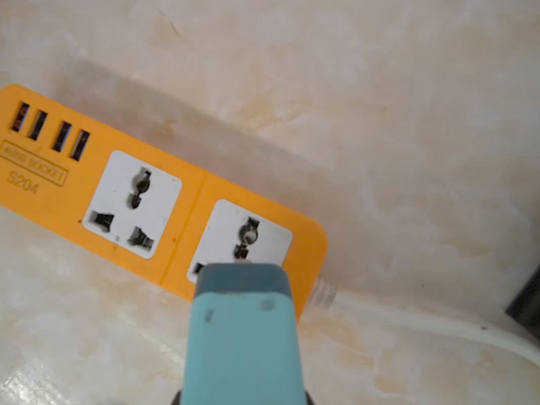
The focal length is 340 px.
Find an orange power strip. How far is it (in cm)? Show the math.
Position in the image: (49, 175)
Opposite edges: (121, 266), (171, 155)
Size in the image = √((171 - 121)² + (266 - 155)²) = 122 px
True size ≈ 4.7 cm
Depth = focal length × true size / size in the image = 340 × 4.7 / 122 = 13.1 cm
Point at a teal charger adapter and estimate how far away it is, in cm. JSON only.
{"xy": [242, 366], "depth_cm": 7.2}
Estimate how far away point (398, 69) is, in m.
0.163
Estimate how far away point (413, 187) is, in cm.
16.0
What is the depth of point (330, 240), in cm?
16.1
